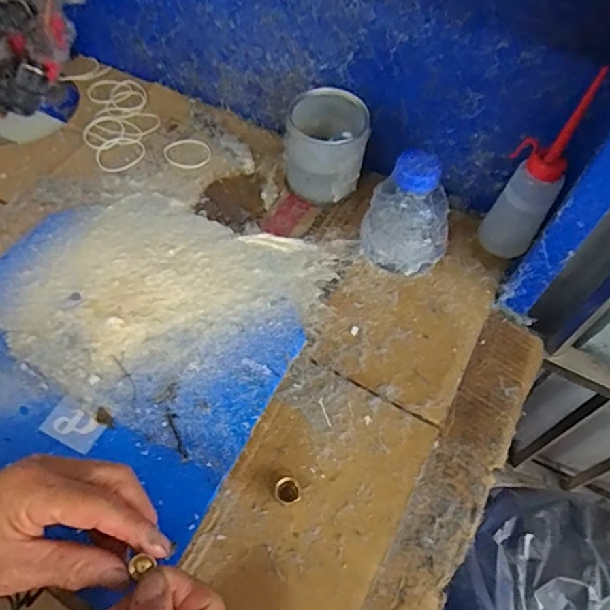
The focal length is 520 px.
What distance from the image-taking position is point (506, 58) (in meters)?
0.437

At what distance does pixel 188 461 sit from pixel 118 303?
161mm

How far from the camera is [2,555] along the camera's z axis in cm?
26.6

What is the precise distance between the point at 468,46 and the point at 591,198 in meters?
0.173

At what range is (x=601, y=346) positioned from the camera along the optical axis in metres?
0.718

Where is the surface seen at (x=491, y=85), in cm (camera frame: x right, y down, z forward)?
(16.7, -19.6, 46.1)

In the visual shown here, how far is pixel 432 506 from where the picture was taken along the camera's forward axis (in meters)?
0.407

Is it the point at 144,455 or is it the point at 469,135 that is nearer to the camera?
the point at 144,455

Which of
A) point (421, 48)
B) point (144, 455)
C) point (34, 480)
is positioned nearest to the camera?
point (34, 480)

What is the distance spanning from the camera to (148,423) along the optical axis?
1.368 feet

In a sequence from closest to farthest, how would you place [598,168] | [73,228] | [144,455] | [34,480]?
1. [34,480]
2. [598,168]
3. [144,455]
4. [73,228]

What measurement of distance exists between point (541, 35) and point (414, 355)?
281 millimetres

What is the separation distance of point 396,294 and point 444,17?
9.61 inches

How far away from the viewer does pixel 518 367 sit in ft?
1.569

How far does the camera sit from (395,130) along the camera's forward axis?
1.775ft

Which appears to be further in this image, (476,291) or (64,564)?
(476,291)

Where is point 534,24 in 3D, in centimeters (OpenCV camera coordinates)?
(18.1, -22.2, 40.8)

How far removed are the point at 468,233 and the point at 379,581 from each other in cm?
34.5

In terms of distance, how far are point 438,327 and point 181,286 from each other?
244mm

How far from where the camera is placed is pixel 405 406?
0.443 meters

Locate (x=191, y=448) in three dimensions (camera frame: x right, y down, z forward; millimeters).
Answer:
(-89, 113, 407)

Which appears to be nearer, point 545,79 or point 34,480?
point 34,480

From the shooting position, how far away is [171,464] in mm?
399
